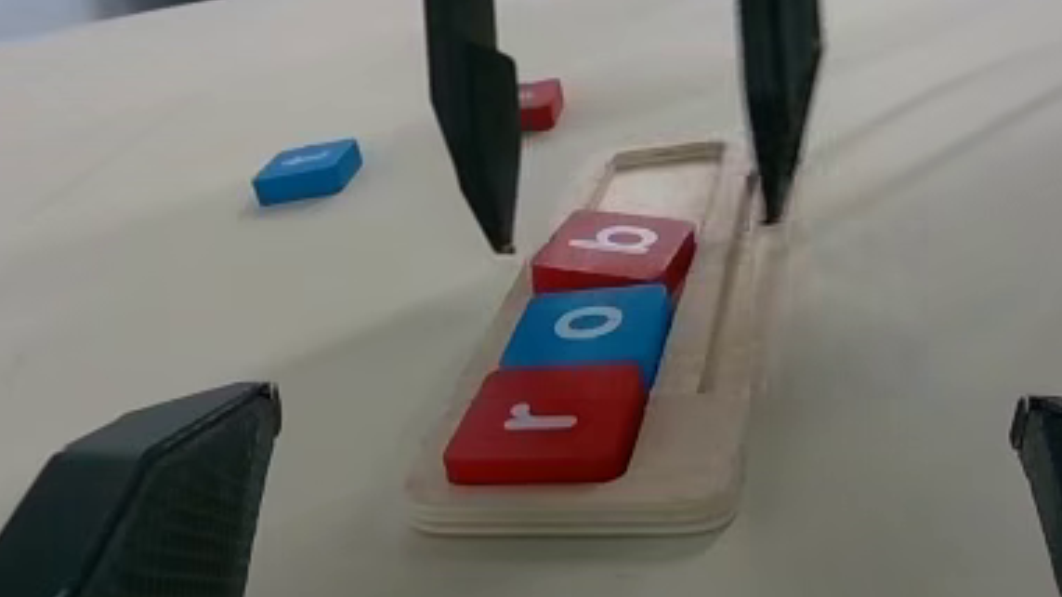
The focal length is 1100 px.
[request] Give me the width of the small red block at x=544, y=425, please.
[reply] Approximately 3.4 centimeters
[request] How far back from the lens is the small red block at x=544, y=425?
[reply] Approximately 20.0 centimeters
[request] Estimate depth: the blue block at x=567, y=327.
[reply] Approximately 22.8 centimeters
